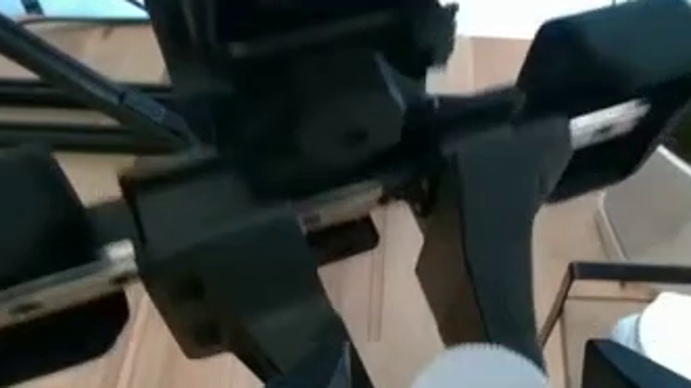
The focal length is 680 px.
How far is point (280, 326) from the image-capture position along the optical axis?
0.449ft

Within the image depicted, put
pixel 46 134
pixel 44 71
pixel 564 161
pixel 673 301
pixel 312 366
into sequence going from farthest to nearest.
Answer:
pixel 46 134 → pixel 44 71 → pixel 673 301 → pixel 564 161 → pixel 312 366

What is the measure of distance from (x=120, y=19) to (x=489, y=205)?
693mm

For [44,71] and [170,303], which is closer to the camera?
[170,303]

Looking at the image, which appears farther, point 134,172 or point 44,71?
point 44,71

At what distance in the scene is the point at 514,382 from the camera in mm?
104

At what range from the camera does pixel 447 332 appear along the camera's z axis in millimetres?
164

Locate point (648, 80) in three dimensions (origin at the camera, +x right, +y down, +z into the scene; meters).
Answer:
(0.070, -0.026, 0.153)

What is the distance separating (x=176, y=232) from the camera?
0.422ft

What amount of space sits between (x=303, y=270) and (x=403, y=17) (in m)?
0.058

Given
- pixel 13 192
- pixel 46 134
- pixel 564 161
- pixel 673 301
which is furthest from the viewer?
pixel 46 134

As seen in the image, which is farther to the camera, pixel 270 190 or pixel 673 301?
pixel 673 301

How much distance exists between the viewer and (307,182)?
0.466 ft

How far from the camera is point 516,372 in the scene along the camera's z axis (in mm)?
105

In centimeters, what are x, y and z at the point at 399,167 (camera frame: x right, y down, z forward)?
(1.2, -0.6, 15.2)

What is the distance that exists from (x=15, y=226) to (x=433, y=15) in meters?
0.093

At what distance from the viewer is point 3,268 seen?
0.119m

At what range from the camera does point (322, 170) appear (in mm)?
142

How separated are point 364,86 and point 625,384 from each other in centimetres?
8.3

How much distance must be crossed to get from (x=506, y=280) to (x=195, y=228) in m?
0.065

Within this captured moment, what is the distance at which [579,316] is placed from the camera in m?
0.349

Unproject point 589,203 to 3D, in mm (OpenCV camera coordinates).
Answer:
(217, 8, 583)

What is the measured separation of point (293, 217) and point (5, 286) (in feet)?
0.169
